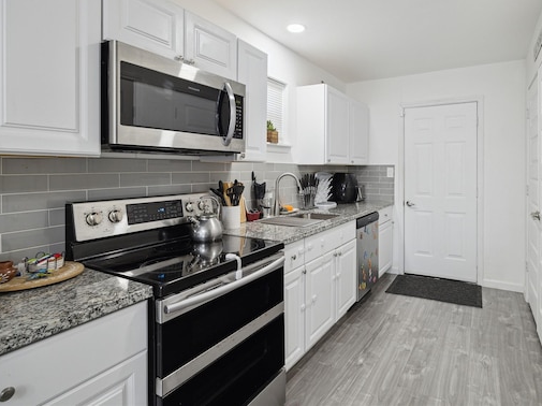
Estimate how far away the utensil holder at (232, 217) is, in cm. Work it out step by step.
Opposite edges: (231, 205), (231, 229)
Physical size ≈ 16.5 cm
Apparent size = 229 - 205 = 24 px
Focal length ≈ 330 px
Depth = focal length × physical size / apparent size = 330 × 16.5 / 24 = 226.9 cm
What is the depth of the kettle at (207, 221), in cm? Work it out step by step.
Opposite edges: (206, 195), (205, 243)
Physical size ≈ 26.3 cm
Apparent size = √((206 - 205)² + (243 - 195)²) = 48 px
Depth = focal length × physical size / apparent size = 330 × 26.3 / 48 = 180.8 cm
